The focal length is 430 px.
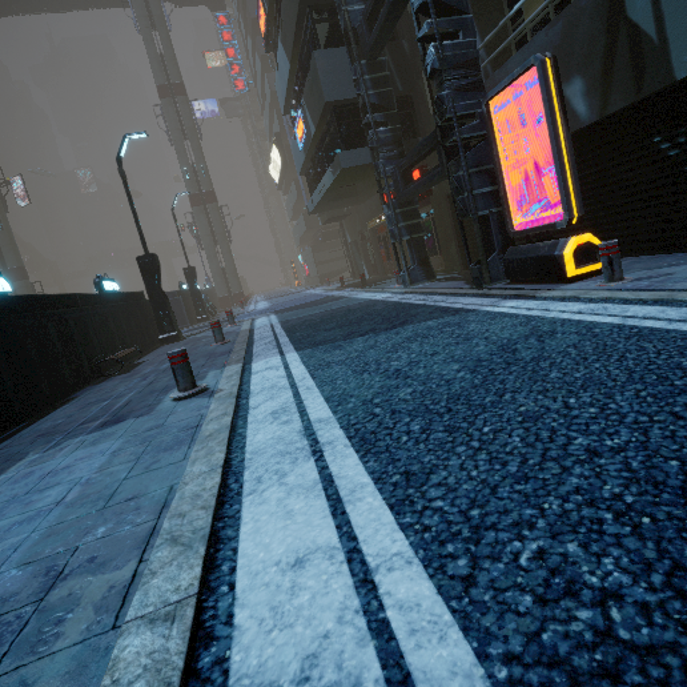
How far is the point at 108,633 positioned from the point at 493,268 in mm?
7903

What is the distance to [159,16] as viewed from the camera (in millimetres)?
34178

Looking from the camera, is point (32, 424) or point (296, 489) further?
point (32, 424)

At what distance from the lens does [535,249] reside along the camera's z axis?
684 centimetres

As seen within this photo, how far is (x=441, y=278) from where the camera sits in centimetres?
1264

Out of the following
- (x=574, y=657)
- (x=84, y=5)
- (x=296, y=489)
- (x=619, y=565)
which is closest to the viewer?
(x=574, y=657)

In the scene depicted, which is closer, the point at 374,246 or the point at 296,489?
the point at 296,489

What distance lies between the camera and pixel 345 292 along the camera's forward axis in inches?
737

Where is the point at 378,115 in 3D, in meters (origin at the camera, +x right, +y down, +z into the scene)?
(1.04, -6.61, 11.79)

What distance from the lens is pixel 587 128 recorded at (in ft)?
24.0

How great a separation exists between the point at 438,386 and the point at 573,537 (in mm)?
1967

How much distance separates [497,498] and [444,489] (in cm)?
27

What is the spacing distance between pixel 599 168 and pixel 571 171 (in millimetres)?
1999

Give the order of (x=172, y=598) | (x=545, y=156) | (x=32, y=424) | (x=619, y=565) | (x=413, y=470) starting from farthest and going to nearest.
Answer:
(x=545, y=156) > (x=32, y=424) > (x=413, y=470) > (x=172, y=598) > (x=619, y=565)

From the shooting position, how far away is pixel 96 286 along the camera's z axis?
39.7 feet

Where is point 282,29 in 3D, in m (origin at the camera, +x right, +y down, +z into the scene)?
(-2.24, -11.76, 15.32)

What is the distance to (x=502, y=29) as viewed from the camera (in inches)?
375

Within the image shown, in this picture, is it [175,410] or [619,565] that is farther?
[175,410]

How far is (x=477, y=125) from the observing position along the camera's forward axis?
7755 millimetres

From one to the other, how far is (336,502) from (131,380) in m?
7.48

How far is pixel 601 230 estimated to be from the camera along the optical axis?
25.4ft

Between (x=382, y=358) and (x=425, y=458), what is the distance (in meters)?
2.56

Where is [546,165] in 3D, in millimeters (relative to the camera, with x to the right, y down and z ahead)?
(4378, -3833, 8594)
